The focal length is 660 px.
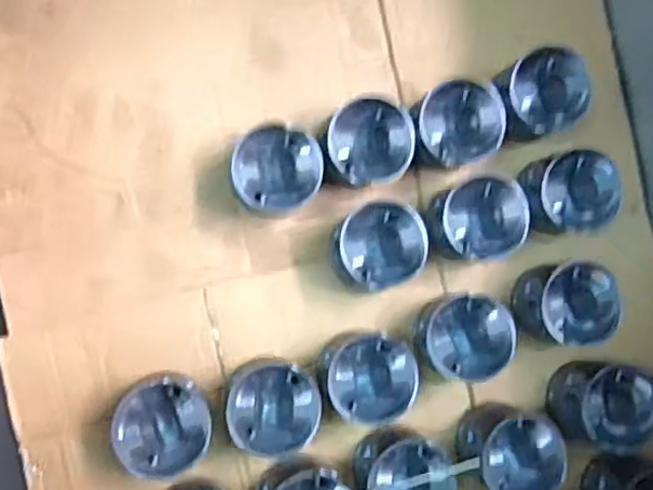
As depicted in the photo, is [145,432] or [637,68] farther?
[637,68]

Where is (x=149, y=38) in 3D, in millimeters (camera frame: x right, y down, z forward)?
(-185, -216, 690)

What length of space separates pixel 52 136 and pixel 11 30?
0.111m

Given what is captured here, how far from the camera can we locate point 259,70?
703 millimetres

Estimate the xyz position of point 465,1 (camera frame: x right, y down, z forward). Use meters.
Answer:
(0.155, -0.271, 0.743)

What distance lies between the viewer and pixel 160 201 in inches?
27.08

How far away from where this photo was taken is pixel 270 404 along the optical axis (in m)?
0.664

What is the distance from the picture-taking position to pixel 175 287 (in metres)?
0.687

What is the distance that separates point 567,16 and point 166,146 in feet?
1.538

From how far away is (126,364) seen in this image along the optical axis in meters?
0.670

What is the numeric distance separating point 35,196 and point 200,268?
17.8cm

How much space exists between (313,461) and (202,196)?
0.300 meters

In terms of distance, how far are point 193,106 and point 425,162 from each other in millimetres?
253

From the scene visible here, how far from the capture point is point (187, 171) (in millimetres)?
690

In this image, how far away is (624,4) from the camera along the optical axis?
2.427 ft

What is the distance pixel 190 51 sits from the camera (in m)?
0.693

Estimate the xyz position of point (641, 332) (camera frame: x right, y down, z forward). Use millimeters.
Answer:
(372, 104, 789)

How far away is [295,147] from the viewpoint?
651 mm

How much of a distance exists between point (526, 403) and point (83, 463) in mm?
470

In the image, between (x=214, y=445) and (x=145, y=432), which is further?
(x=214, y=445)

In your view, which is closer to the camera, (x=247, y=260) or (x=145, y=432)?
(x=145, y=432)
